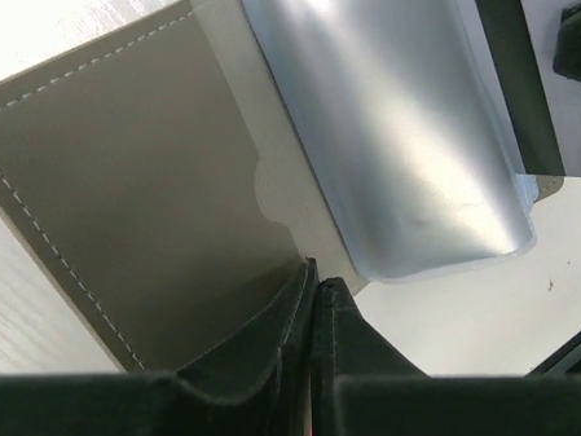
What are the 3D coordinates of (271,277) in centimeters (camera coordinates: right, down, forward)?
(-0.6, 1.8, 15.2)

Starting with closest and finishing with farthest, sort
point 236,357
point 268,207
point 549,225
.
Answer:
point 236,357 → point 268,207 → point 549,225

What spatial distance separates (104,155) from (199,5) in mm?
45

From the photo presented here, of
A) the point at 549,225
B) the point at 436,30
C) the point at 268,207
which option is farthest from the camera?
the point at 549,225

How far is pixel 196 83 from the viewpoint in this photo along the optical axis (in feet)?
0.437

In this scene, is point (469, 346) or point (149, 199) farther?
point (469, 346)

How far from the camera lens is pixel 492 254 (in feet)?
0.476

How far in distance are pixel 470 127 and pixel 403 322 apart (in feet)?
0.274

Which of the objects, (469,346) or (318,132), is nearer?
(318,132)

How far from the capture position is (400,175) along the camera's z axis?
0.460ft

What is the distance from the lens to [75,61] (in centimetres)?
12.5

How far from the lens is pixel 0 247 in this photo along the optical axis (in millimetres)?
142

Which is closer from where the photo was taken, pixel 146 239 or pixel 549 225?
pixel 146 239

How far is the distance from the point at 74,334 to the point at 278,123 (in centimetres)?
8.7

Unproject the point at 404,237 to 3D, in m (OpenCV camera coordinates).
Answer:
(0.034, 0.006, 0.148)

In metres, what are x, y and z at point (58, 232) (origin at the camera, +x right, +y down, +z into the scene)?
(-0.057, 0.004, 0.131)

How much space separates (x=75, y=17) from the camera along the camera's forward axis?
128 mm

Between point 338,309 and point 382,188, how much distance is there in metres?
0.047

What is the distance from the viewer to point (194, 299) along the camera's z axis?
0.478 feet

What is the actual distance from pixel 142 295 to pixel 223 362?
0.064 meters

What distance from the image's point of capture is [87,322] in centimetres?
14.1

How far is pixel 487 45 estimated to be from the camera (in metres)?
0.126

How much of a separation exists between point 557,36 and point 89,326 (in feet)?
0.454
